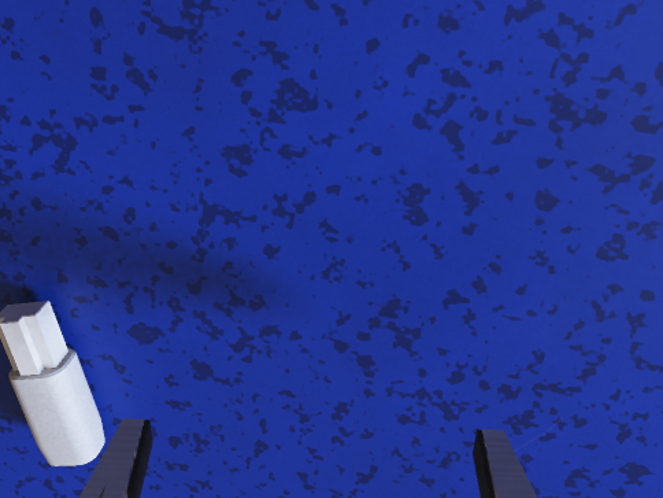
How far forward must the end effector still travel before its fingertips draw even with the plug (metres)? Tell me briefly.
It's 0.030 m.
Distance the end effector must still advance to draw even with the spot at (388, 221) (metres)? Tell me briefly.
Around 0.036 m to go.
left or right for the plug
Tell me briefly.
Left, no doubt.
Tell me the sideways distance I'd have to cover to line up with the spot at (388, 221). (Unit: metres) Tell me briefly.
0.015 m to the right.
